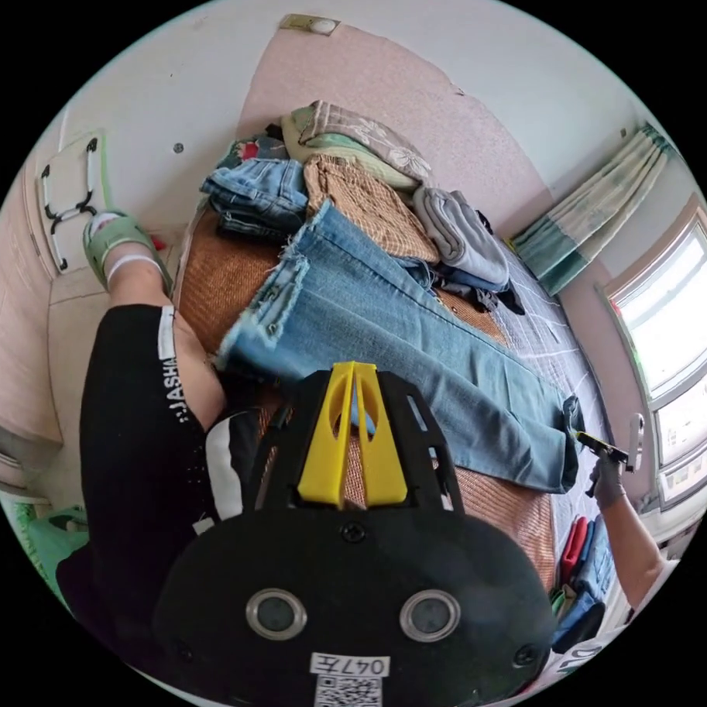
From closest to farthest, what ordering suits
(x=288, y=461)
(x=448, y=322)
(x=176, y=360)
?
(x=288, y=461)
(x=176, y=360)
(x=448, y=322)

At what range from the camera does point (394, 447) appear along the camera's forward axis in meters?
0.07

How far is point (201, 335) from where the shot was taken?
25.9cm

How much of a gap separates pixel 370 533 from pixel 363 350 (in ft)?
1.01

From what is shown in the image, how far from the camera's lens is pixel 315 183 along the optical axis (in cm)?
40.3

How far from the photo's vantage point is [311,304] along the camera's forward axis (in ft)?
1.12

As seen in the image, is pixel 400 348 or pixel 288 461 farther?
pixel 400 348

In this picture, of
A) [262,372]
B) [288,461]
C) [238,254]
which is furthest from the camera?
[238,254]

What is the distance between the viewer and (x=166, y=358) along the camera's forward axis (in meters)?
0.17

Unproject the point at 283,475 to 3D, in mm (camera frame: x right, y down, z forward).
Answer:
(-23, 40, 63)

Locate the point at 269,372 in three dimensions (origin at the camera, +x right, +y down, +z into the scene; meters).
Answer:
(-0.104, 0.022, 0.258)

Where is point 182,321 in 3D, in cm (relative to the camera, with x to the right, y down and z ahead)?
(-22.0, -4.3, 23.0)

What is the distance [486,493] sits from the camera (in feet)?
1.13

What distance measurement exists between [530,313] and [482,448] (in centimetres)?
100.1

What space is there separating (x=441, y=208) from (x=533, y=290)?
1.34 metres

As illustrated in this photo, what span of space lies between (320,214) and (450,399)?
0.40 m

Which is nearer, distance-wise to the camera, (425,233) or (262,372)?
(262,372)

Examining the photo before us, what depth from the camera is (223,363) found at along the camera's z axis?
0.23 m

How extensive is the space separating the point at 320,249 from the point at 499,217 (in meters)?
2.03

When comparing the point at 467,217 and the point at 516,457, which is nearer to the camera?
the point at 516,457

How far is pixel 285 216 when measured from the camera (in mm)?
320

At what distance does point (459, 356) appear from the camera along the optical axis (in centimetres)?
46.0

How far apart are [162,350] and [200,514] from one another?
0.16 metres
